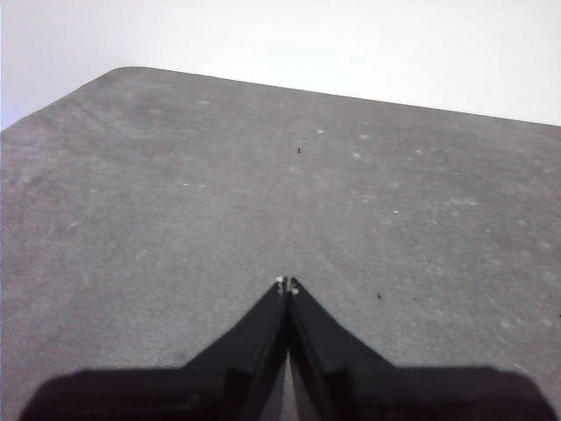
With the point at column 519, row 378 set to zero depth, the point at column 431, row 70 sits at 0.646 m.
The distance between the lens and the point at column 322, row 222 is 0.381 m.
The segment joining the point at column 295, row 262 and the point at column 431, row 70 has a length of 0.535 m.
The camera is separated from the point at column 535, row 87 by 0.708 m.
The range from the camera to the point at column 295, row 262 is 0.327 m.
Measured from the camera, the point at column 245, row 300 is 0.285 m away.
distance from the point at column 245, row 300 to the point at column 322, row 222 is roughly 0.126 m
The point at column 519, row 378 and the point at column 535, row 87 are 0.806 m apart.
